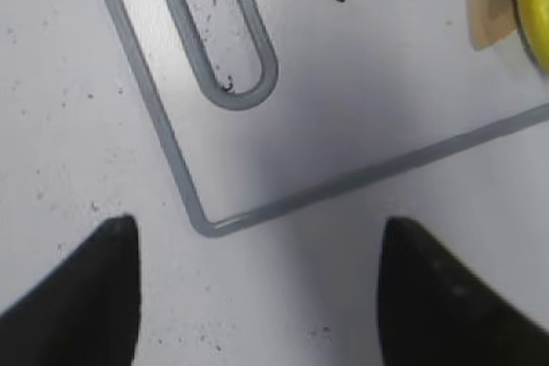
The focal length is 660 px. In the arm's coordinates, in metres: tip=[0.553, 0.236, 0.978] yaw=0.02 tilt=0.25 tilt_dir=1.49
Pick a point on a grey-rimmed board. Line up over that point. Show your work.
Grey-rimmed board: pixel (373, 89)
Where the gripper would land: (243, 115)
Offset right in the picture ≈ 0.063 m
Offset up in the picture ≈ 0.014 m
Picture right, in the arm's axes = (cos(yaw), sin(yaw)) = (cos(0.02), sin(0.02)) = (1.000, 0.020)
Picture up, in the arm's axes = (-sin(yaw), cos(yaw)) = (-0.020, 1.000)
Move = offset right * picture right + offset up * picture up = 0.063 * (1.000, 0.020) + 0.014 * (-0.020, 1.000) = (0.063, 0.015) m
New position = tip + move = (0.553, 0.236) + (0.063, 0.015) = (0.616, 0.251) m
Length of the move = sqrt(0.063^2 + 0.015^2) = 0.065 m
Already lined up (within 0.02 m)? 0.065 >= 0.02, so no
